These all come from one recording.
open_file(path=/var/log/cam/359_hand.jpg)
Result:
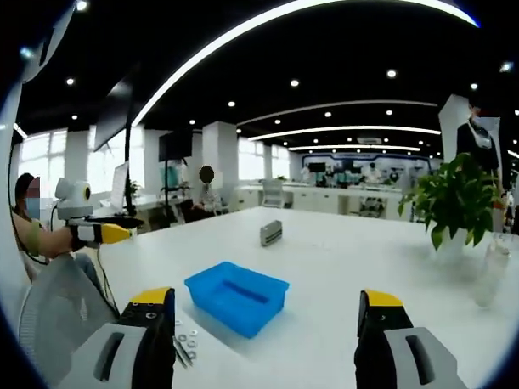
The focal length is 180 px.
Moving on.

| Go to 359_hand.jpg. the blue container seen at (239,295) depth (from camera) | 0.3 meters |
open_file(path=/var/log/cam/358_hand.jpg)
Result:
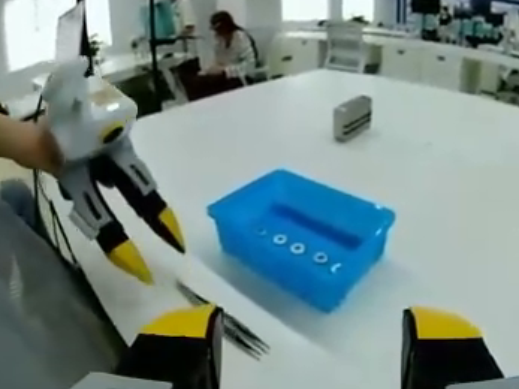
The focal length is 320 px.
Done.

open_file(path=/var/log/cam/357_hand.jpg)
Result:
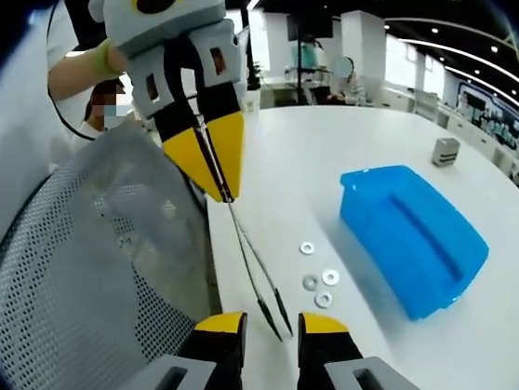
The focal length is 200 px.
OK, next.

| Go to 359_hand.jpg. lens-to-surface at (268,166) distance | 5.7 meters |
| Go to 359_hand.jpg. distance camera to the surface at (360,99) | 2.8 meters |
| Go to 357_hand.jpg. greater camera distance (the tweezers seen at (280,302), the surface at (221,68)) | The tweezers seen at (280,302) |
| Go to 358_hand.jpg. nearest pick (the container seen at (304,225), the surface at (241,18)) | The container seen at (304,225) |
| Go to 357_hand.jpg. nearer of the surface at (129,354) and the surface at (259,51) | The surface at (129,354) |
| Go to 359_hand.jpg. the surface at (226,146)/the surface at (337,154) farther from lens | The surface at (337,154) |
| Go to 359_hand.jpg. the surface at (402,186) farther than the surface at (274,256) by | 1.9 meters |
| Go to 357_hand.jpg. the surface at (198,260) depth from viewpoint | 0.2 meters |
